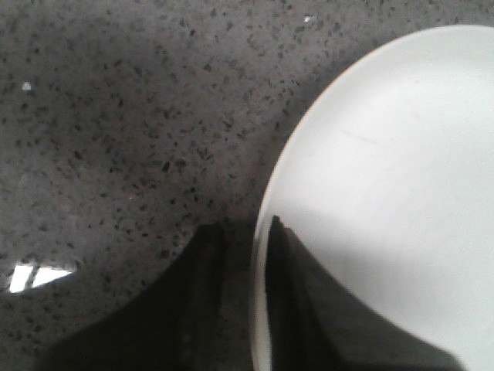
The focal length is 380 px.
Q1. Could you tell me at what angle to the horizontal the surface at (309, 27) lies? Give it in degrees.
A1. 0 deg.

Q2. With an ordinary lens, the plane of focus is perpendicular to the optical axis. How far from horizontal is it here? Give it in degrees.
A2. 15 deg.

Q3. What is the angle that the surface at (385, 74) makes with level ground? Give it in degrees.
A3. 37 deg.

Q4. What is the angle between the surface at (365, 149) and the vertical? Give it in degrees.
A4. 87 deg.

